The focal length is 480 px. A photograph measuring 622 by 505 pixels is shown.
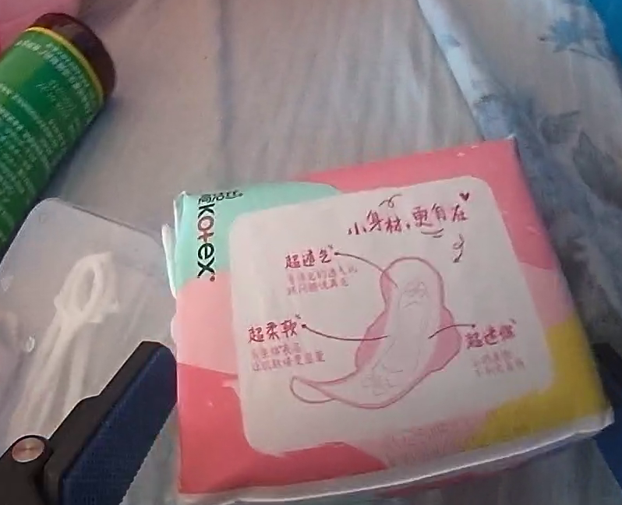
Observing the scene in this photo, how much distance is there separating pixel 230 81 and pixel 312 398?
14.5cm

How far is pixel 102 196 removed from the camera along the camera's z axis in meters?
0.168

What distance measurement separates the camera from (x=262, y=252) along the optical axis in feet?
0.303

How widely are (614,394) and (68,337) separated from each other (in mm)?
148

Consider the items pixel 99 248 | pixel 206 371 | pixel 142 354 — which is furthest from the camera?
pixel 99 248

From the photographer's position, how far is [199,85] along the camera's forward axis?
0.615 ft

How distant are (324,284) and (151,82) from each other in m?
0.151

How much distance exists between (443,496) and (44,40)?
0.197 m

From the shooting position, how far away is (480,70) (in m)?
0.151

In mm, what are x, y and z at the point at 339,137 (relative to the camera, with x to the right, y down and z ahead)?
(9, -39, 162)

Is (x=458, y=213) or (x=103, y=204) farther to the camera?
(x=103, y=204)

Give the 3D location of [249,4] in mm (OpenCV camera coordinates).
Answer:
(-33, -120, 212)

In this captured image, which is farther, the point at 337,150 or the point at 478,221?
the point at 337,150

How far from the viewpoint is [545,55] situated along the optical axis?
0.547 feet

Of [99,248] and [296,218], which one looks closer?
[296,218]

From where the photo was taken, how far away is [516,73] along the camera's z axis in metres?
0.163

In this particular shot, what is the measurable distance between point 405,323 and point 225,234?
3.9 cm

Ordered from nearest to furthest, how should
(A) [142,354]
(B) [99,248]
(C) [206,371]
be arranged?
(C) [206,371] → (A) [142,354] → (B) [99,248]

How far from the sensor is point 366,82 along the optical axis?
17.3 centimetres

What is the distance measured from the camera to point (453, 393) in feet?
0.255

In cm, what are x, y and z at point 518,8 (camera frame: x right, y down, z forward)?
(9.3, -11.1, 18.4)

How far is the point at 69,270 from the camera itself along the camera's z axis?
0.488 feet

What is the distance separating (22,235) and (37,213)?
11 millimetres
